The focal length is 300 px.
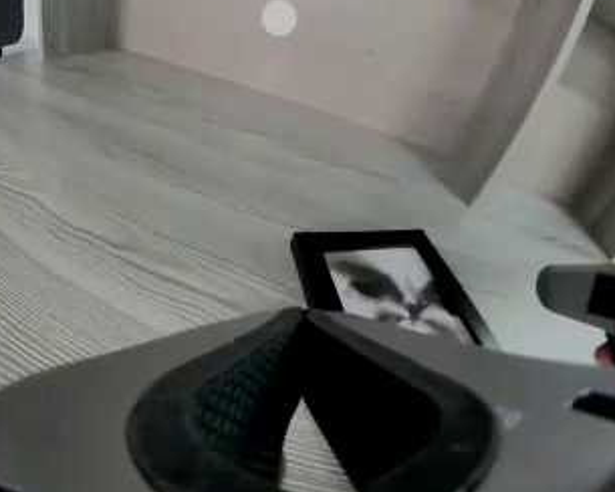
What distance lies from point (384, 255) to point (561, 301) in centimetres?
11.7

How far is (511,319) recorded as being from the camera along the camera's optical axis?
0.225 m

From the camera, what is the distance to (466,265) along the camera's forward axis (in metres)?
0.254

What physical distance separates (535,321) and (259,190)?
25.7cm

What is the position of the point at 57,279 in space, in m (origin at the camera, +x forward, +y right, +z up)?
(0.146, -0.138, -0.026)

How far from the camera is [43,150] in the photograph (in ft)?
0.655

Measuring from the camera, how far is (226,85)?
386 mm

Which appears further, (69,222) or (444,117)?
(444,117)

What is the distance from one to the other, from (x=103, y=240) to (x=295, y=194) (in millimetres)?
152

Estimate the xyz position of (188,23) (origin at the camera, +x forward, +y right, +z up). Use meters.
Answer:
(0.346, -0.178, 0.317)

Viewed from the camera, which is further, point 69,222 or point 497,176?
point 497,176

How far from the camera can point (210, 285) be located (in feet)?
0.587

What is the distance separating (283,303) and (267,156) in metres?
0.159

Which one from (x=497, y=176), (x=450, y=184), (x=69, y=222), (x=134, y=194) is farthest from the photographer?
(x=450, y=184)

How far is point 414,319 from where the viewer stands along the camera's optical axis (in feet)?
0.626

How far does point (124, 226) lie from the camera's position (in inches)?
7.24

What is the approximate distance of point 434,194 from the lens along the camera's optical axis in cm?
32.2

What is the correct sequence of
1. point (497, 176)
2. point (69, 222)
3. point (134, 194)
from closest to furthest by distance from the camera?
point (69, 222) < point (134, 194) < point (497, 176)

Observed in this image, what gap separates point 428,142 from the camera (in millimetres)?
409

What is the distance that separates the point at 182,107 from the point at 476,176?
0.353m

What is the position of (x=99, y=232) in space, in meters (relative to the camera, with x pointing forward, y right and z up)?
(0.175, -0.132, 0.002)

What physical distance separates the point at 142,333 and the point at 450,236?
0.844 ft

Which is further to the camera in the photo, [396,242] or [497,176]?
[497,176]
